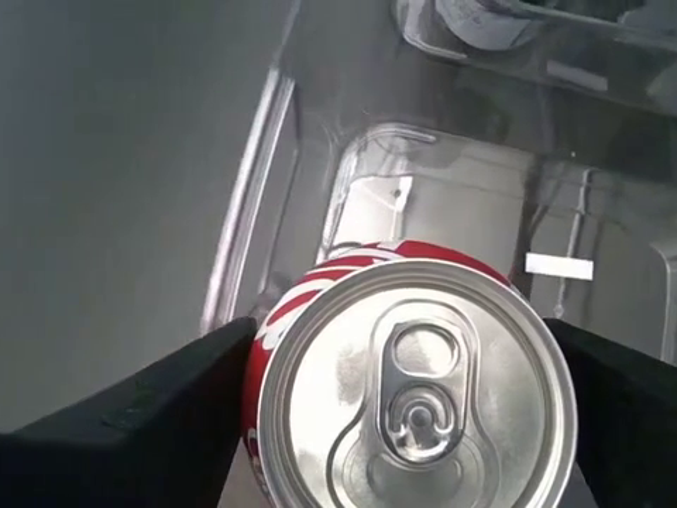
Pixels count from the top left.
Point (x=543, y=295) is at a depth of 21.1 centimeters.
In camera coordinates, the red soda can seen at (x=412, y=388) has a depth of 7.7 centimeters.
The camera's distance to point (x=635, y=469) comes out to 7.1 centimeters.
As for point (x=223, y=287) and point (x=574, y=354), the farther away is point (x=223, y=287).
The vector from point (x=481, y=116) to the red soda can seen at (x=412, y=388) has a length of 18.4 centimeters.
In this image, the depth of point (x=481, y=116) is roughly 22.6 centimeters.
